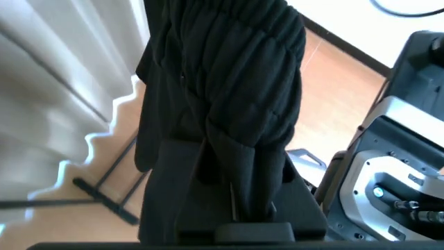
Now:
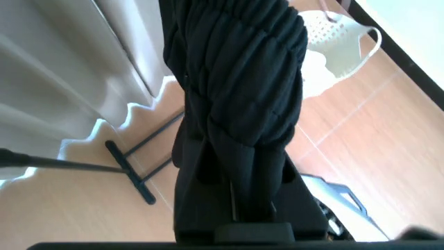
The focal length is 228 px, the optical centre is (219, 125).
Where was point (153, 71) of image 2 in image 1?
[99, 96]
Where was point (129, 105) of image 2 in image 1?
[86, 137]
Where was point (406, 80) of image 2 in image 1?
[329, 46]
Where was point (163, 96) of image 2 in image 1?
[118, 120]
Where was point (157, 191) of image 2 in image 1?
[138, 210]
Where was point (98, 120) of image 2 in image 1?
[62, 163]
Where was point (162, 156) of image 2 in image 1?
[134, 175]
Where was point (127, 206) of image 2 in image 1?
[112, 235]
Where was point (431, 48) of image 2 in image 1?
[338, 15]
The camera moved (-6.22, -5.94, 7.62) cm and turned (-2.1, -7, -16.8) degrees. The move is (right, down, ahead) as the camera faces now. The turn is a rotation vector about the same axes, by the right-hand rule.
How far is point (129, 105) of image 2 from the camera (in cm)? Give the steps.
Match in image 1: (86, 137)
Lens distortion: small
Without the rotation = (86, 137) rotated by (2.1, 7, 16.8) degrees = (124, 96)
Parallax in y = 96 - 105 = -9 px, too small to triangulate
Depth ~ 130.2 cm
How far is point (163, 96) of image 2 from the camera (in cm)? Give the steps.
Match in image 1: (118, 120)
Lens distortion: small
Without the rotation = (118, 120) rotated by (2.1, 7, 16.8) degrees = (156, 88)
Parallax in y = 88 - 96 = -8 px, too small to triangulate
Depth ~ 134.3 cm
